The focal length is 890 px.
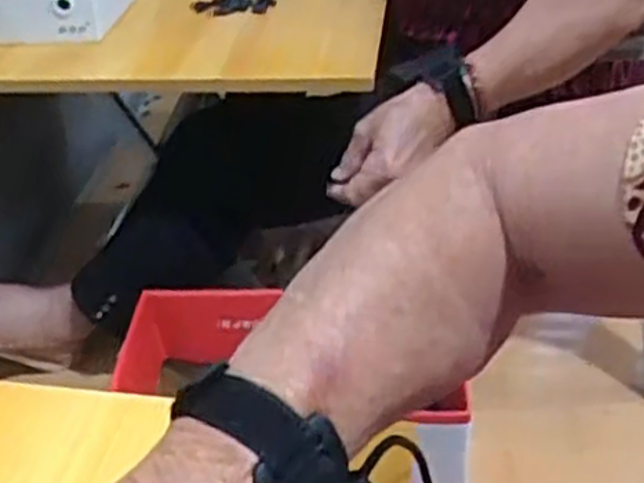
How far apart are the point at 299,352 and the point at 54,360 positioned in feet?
3.37

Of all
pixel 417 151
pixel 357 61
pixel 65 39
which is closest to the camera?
pixel 417 151

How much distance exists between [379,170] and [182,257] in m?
0.41

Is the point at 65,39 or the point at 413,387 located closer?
the point at 413,387

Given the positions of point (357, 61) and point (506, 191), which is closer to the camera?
point (506, 191)

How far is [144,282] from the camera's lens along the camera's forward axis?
1.19 meters

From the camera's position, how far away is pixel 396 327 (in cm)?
32.3

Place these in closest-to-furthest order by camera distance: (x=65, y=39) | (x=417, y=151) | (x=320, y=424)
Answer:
(x=320, y=424)
(x=417, y=151)
(x=65, y=39)

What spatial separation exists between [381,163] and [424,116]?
0.06 meters

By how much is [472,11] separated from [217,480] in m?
0.81

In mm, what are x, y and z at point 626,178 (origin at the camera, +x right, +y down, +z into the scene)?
(96, -20, 299)

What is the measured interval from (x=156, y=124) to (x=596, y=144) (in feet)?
3.19

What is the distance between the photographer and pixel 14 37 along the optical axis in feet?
3.39

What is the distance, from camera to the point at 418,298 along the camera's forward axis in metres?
0.33

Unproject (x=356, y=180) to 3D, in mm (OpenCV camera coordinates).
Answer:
(32, -59, 855)

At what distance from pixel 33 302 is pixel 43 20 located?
0.40 meters

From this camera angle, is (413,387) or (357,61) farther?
(357,61)

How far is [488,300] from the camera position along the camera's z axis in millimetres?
339

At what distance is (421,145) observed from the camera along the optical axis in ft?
2.79

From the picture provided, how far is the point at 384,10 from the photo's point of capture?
1.17 meters

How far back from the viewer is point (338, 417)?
314mm

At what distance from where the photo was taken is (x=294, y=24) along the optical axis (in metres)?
1.11

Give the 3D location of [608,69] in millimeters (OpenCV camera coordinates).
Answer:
(289, -176, 945)
